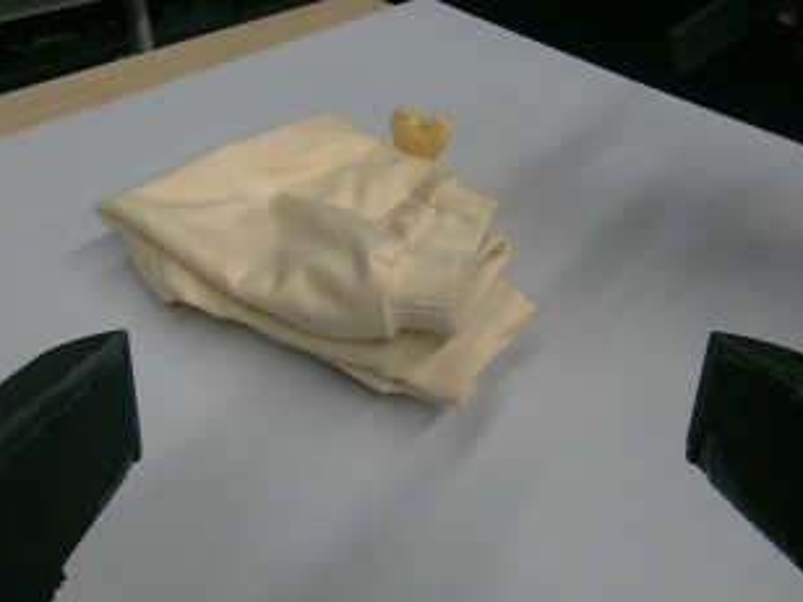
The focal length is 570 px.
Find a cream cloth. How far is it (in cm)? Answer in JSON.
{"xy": [311, 233], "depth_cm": 26.2}
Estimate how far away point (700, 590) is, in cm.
22.2
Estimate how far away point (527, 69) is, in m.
0.532
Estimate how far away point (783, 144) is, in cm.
47.8
